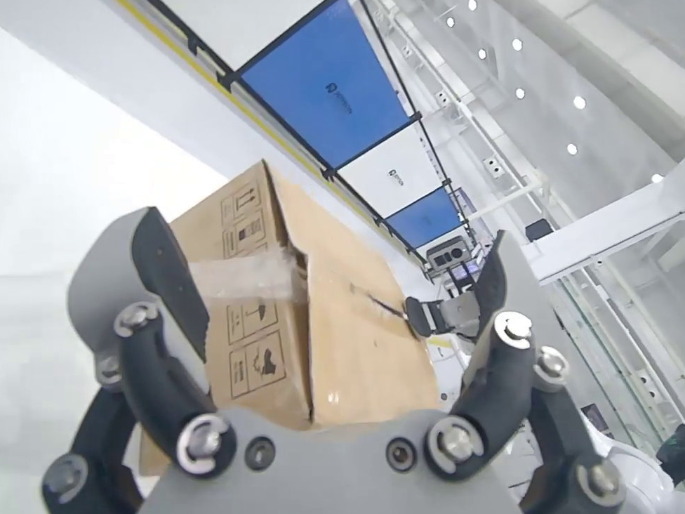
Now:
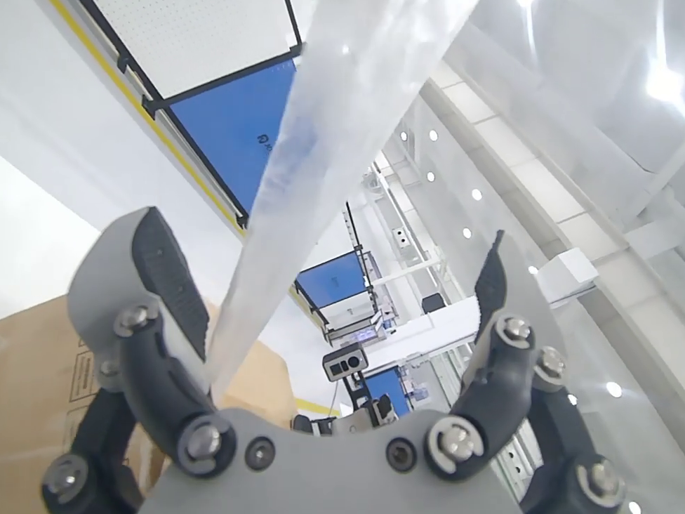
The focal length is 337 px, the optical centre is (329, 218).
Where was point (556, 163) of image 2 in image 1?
[673, 47]
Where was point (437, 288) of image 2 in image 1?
[542, 214]
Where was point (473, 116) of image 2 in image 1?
[563, 9]
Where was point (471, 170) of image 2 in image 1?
[570, 75]
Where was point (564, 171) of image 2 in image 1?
[684, 54]
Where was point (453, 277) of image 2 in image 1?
[560, 199]
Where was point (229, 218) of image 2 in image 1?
[315, 173]
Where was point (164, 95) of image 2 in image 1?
[234, 68]
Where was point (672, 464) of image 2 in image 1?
out of view
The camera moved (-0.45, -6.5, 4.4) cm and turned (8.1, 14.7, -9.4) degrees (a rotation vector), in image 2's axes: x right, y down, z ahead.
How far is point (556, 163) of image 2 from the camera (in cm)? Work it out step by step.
Match in image 1: (673, 47)
Lens distortion: too large to triangulate
Estimated depth ≈ 523.9 cm
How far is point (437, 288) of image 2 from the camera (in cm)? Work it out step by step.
Match in image 1: (542, 214)
Lens distortion: small
Without the rotation = (542, 214) rotated by (-8.1, -14.7, 9.4) degrees = (433, 285)
Parallax in x = 433 − 437 = -4 px, too small to triangulate
Estimated depth ≈ 685.4 cm
